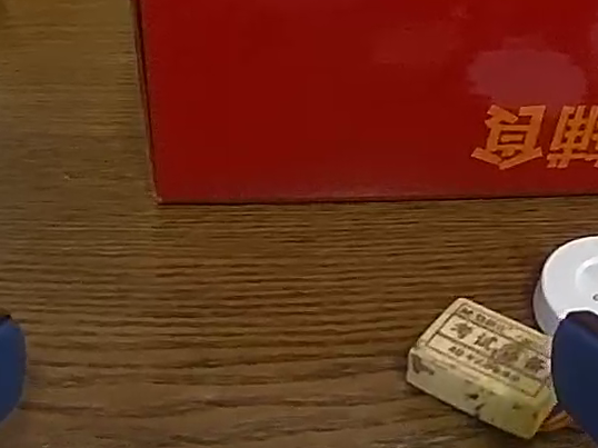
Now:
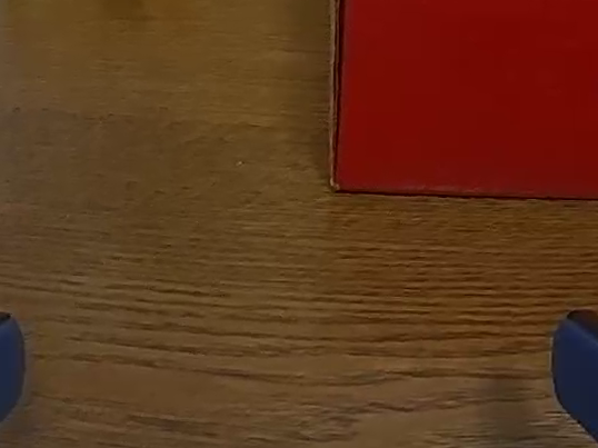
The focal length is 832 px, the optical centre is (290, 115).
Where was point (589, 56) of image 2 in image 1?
[416, 48]
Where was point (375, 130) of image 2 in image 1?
[192, 139]
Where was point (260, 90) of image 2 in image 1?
[100, 97]
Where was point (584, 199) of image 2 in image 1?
[431, 200]
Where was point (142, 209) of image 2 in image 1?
out of view
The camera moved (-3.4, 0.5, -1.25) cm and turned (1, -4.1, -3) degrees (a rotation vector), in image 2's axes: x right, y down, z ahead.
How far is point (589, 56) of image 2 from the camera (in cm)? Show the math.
Match in image 1: (416, 48)
Lens distortion: too large to triangulate
Depth by eye ≈ 21.1 cm
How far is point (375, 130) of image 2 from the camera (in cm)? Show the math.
Match in image 1: (192, 139)
Lens distortion: small
With the camera's turn undone = (192, 139) rotated by (-1, 4.1, 3) degrees = (250, 150)
Shift in x = 250 - 375 = -125 px
Pixels from centre = 250 - 290 = -40 px
Depth = (focal length * move right - pixels from centre * move ahead) / shift = (832 * (-3.4) - (-40) * (-1.25)) / (-125) = (-2828.8 - 50) / (-125) = -2878.8 / (-125) = 23.0 cm
